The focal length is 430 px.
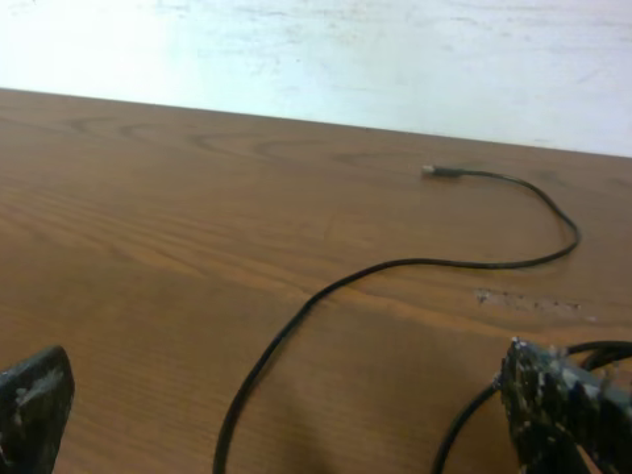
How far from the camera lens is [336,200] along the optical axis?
1.441 feet

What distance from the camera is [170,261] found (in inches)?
13.87

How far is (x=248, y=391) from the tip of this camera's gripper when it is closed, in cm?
17.9

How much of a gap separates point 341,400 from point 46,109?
640 millimetres

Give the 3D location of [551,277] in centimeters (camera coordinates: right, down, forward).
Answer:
(18.7, 3.2, 35.8)

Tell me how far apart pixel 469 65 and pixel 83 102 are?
1.873ft

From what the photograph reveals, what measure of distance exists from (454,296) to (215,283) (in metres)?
0.18

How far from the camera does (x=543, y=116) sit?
54.2 centimetres

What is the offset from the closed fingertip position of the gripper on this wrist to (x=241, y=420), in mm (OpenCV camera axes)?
(-35, 72, 150)

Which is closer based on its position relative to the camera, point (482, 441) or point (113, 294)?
point (482, 441)

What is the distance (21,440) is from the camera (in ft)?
0.24

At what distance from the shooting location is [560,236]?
405mm

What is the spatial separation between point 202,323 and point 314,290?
0.290 feet

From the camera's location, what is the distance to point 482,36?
507 millimetres

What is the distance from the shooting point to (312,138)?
0.56 meters

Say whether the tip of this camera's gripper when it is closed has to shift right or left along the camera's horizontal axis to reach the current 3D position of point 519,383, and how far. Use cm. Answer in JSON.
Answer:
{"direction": "right", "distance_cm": 5.0}

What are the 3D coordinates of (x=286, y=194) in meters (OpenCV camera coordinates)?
(-0.032, -0.045, 0.446)

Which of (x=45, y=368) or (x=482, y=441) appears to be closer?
(x=45, y=368)

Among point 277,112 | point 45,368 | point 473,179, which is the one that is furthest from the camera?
point 277,112

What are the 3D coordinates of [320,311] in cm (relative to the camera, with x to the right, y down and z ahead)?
(0.3, 5.5, 31.6)

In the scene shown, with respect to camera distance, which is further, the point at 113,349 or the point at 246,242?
the point at 246,242

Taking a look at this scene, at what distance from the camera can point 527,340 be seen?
0.30 meters

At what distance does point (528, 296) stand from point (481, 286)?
0.03 meters

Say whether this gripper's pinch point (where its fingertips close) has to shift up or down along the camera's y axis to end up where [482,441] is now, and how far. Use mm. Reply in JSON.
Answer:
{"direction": "down", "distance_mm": 78}

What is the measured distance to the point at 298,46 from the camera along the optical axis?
555mm

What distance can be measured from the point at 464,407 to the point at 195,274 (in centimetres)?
21.4

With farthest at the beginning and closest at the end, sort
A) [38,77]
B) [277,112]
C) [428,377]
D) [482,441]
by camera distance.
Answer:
[38,77]
[277,112]
[428,377]
[482,441]
